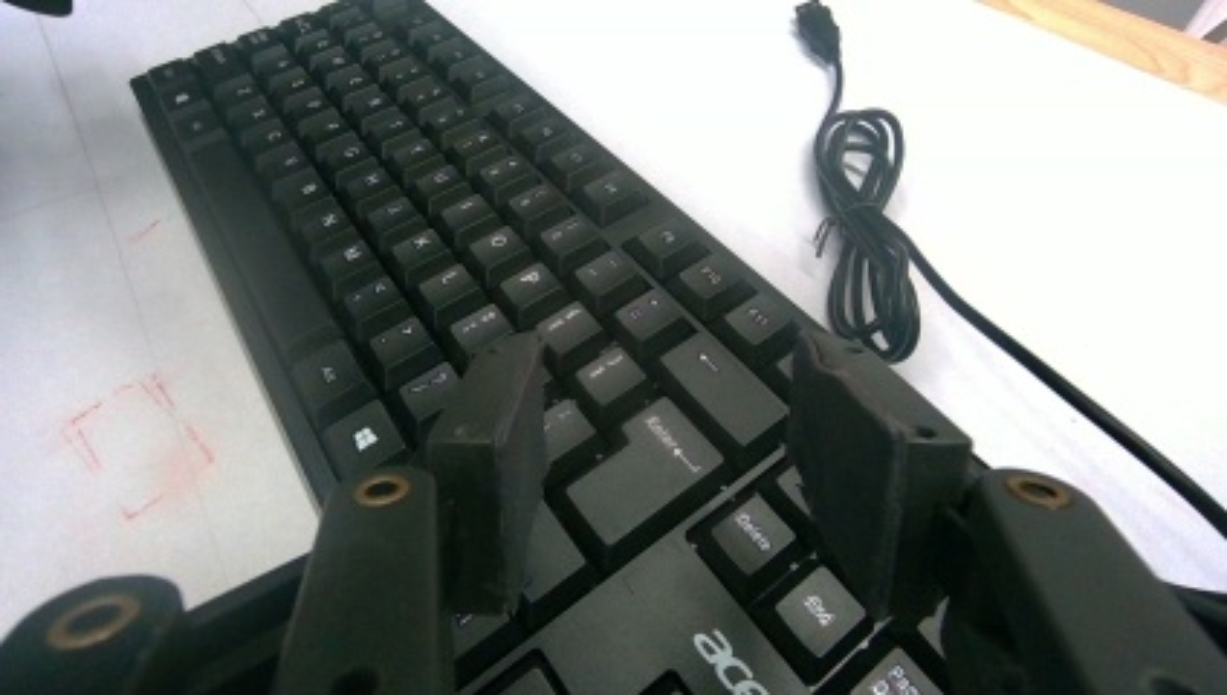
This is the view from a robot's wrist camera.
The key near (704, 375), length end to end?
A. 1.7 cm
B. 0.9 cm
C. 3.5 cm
C. 3.5 cm

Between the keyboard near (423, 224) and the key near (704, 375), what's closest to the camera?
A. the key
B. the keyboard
A. the key

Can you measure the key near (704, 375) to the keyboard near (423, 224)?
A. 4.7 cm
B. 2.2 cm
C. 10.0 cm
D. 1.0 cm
C. 10.0 cm

